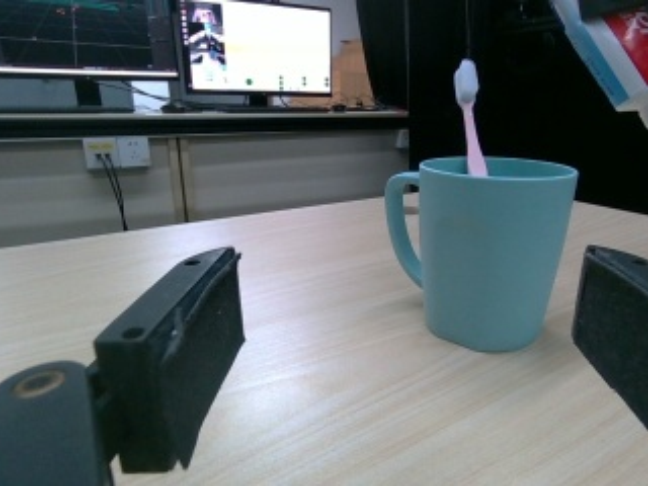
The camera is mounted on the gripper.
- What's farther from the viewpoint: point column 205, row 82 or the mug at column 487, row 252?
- Point column 205, row 82
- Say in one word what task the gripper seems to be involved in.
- Grasping
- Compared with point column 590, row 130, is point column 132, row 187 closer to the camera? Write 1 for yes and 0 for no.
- 0
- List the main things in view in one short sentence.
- A blue-green mug holding a pink and white toothbrush stands on a light wooden table between black gripper jaws, with part of a red, white and blue object at the upper right and two monitors and a wall outlet behind.
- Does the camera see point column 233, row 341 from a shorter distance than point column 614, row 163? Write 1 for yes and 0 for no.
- 1
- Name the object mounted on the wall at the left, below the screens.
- A power outlet
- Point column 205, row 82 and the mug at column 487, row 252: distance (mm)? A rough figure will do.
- Approx. 1725mm
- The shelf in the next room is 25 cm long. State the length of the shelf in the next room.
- 25 cm
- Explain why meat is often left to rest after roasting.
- Resting lets the juices settle back through the meat so that fewer run out when it is cut.
